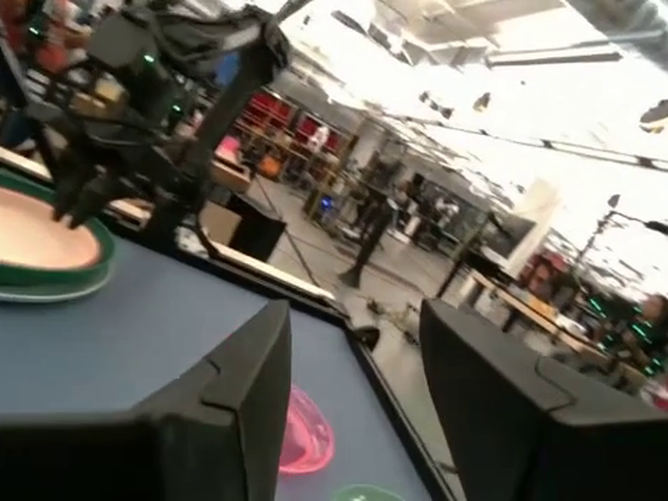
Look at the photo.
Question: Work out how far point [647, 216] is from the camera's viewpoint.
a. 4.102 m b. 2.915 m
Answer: a

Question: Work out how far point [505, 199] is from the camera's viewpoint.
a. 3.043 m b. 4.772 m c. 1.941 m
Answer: b

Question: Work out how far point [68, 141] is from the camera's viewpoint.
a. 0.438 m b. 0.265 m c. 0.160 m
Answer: a

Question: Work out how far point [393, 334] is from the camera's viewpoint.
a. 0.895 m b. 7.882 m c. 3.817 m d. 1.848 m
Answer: c

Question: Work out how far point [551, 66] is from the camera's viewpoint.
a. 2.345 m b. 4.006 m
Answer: b

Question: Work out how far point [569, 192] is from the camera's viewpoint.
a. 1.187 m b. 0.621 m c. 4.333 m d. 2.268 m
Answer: c

